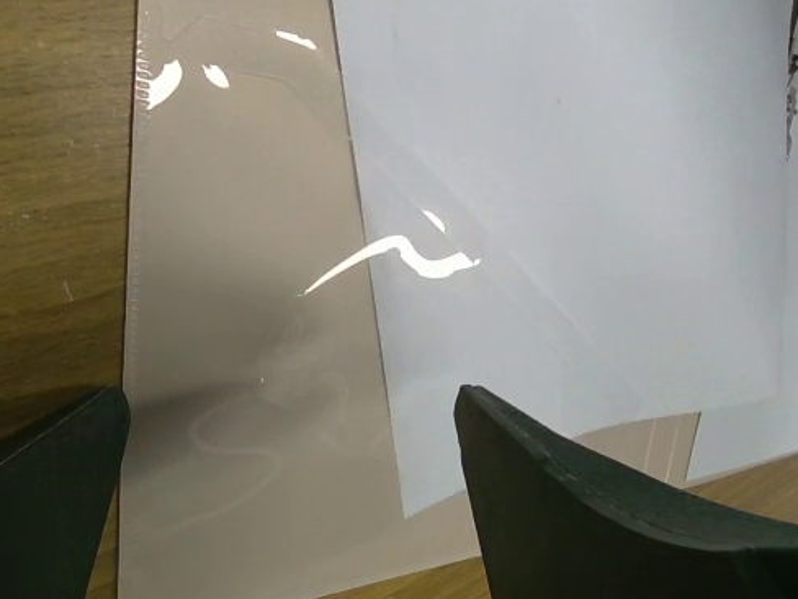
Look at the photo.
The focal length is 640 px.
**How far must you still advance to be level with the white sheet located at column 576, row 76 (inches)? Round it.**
Roughly 5 inches ahead of the tips.

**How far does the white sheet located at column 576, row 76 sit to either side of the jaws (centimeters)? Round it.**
9 centimeters right, more or less.

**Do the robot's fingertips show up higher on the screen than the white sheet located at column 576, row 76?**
No.

